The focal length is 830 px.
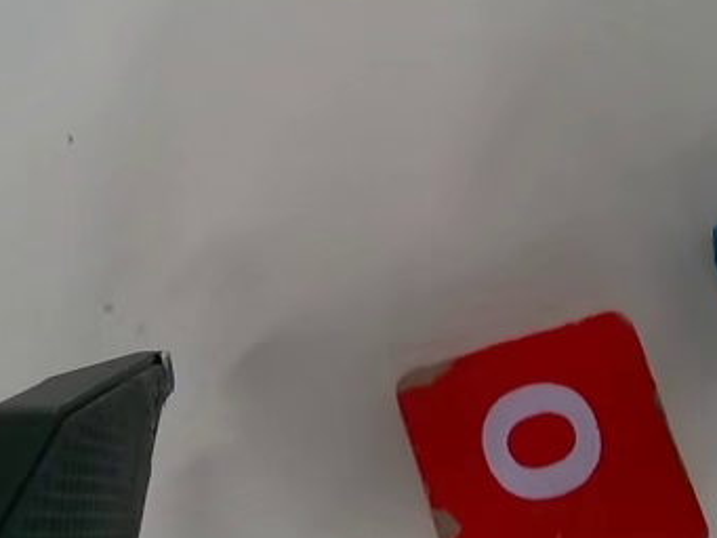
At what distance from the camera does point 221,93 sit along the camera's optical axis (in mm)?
126

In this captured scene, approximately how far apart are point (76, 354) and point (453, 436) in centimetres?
5.4

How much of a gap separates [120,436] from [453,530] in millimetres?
39

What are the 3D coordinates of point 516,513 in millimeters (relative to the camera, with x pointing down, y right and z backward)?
(29, 19, -95)

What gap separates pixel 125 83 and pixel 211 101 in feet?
0.045

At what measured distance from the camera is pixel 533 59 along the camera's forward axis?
12.3cm

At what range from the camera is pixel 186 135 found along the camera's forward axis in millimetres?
125

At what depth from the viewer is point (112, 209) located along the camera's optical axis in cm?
12.3

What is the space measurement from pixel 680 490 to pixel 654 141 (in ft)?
0.166

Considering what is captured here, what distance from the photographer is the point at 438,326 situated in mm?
113

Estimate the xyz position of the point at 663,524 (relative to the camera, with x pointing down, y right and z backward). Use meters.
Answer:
(0.030, 0.036, -0.094)

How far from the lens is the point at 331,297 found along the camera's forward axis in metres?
0.116

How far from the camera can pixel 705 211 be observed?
11.5 centimetres

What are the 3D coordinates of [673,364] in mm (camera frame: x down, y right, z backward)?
(13, 43, -109)

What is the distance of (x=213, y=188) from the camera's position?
0.122 m

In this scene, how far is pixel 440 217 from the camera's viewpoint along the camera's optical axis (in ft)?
0.385
